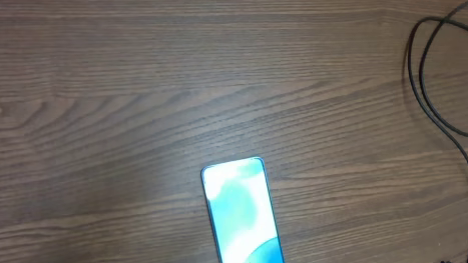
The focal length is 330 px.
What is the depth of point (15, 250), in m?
0.322
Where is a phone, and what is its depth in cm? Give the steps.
Pixel: (235, 179)
Edges: (214, 233), (274, 220)
Apparent size = √((274 − 214)² + (233 − 220)²) = 61 px
True size ≈ 7.3 cm
Distance from the camera = focal length × true size / apparent size = 330 × 7.3 / 61 = 39.5 cm
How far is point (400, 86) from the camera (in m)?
0.487
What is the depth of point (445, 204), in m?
0.502
